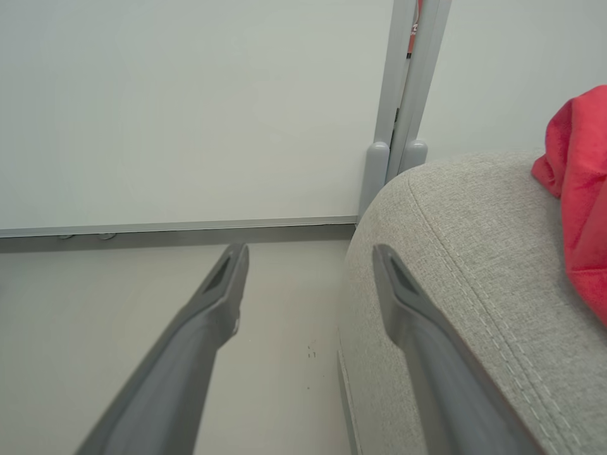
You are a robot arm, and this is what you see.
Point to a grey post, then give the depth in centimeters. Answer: <401, 95>, 50.2 cm
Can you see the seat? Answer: Yes.
